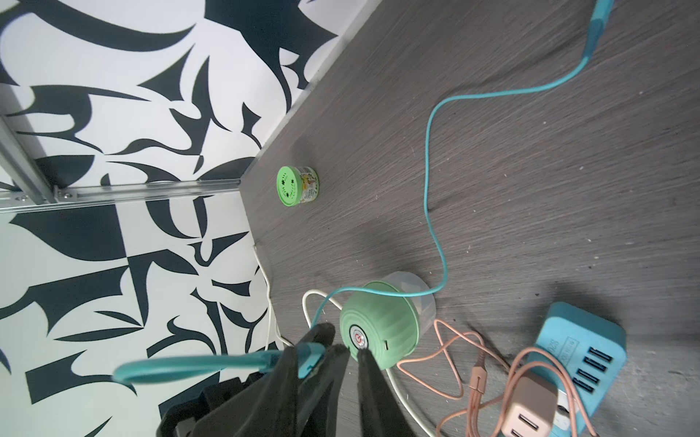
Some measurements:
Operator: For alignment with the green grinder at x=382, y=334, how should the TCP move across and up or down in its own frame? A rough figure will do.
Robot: right: 5 cm / down: 12 cm
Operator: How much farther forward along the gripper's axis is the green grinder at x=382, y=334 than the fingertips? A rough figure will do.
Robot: 11 cm
